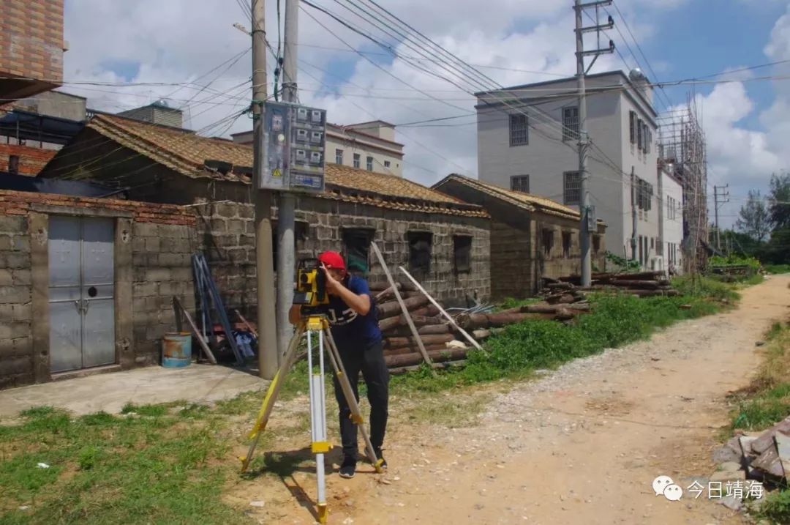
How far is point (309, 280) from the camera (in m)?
4.383
